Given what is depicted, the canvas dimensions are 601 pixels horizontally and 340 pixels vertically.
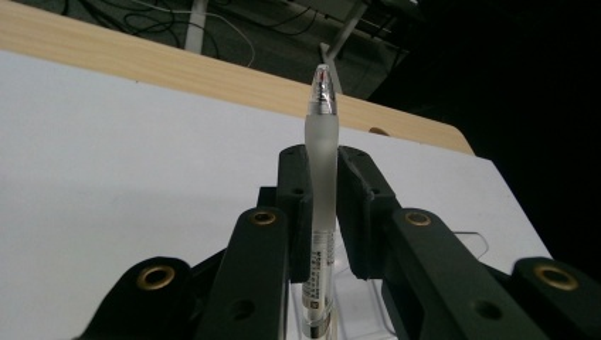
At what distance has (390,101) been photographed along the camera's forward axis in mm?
1383

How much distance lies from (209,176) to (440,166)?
35.0 centimetres

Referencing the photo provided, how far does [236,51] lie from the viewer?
56.99 inches

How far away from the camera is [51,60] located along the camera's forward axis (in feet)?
0.994

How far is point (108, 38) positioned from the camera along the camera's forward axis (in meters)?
0.349

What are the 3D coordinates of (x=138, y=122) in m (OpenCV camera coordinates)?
(-0.150, -0.044, 0.283)

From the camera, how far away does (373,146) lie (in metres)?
0.421

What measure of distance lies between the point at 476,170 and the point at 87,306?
547mm

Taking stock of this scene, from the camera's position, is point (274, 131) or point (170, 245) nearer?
point (170, 245)

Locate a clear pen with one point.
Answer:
(322, 186)

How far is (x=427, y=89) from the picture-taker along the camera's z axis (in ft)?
4.119

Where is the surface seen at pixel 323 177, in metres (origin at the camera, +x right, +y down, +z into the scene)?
(0.008, 0.003, 0.104)

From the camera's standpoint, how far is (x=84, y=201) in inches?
8.87

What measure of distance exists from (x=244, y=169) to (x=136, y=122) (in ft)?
0.352

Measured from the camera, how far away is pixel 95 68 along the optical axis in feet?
1.051

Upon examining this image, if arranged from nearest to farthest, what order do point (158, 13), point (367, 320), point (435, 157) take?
point (367, 320)
point (435, 157)
point (158, 13)

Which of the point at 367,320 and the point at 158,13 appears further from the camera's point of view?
the point at 158,13

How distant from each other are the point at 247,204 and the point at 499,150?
1.000 m
